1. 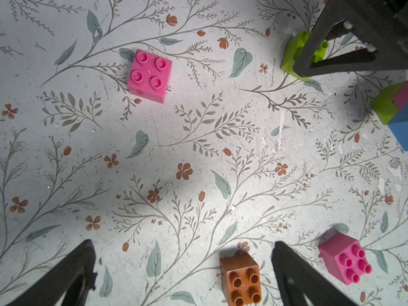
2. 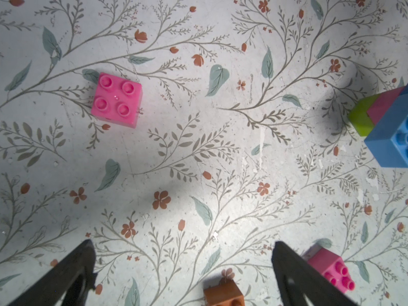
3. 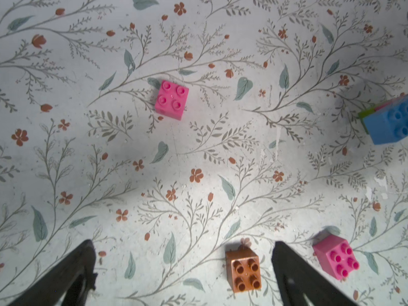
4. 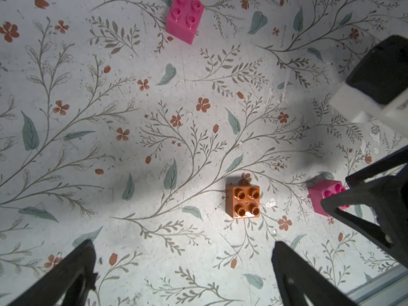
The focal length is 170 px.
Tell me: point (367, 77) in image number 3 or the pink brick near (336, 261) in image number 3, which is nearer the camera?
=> The pink brick near (336, 261) in image number 3
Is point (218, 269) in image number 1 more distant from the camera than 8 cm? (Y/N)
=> Y
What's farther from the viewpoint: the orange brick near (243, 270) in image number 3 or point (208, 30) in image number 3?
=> Point (208, 30) in image number 3
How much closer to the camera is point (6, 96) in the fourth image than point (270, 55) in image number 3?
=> 10 cm
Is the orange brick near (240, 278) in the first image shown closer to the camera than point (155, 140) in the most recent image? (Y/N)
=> Y
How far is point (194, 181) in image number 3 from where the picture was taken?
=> Roughly 20 cm
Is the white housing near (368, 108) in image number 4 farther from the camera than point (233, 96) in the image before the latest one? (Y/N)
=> N
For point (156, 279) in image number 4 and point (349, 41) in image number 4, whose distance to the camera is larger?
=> Point (349, 41) in image number 4
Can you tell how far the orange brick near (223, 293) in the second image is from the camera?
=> Roughly 16 cm
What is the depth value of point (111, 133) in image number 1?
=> Roughly 15 cm
